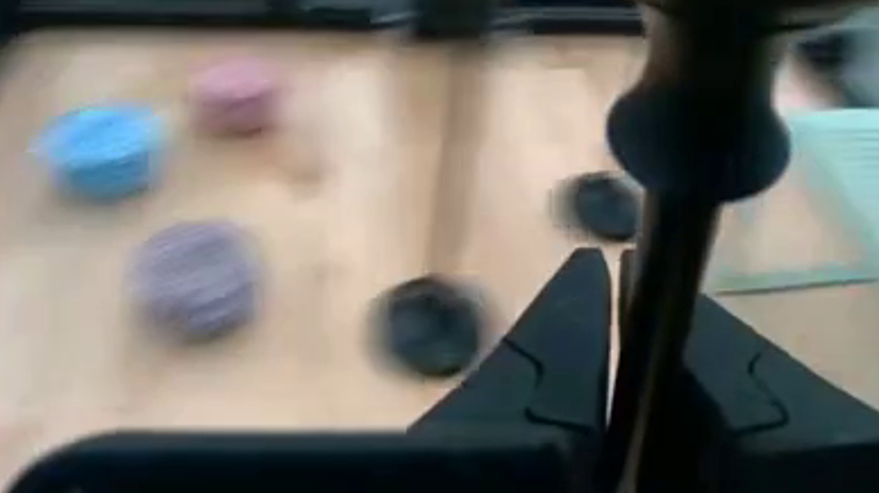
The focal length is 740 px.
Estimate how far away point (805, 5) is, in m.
0.052
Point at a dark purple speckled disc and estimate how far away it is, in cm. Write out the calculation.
Pixel: (196, 285)
Opposite edges: (180, 224), (208, 337)
Apparent size = sqrt((208 - 180)**2 + (337 - 224)**2) = 116 px
Physical size ~ 6.5 cm
Depth = focal length * physical size / apparent size = 740 * 6.5 / 116 = 41.5 cm
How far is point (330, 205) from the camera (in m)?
0.501
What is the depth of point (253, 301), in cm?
42.8
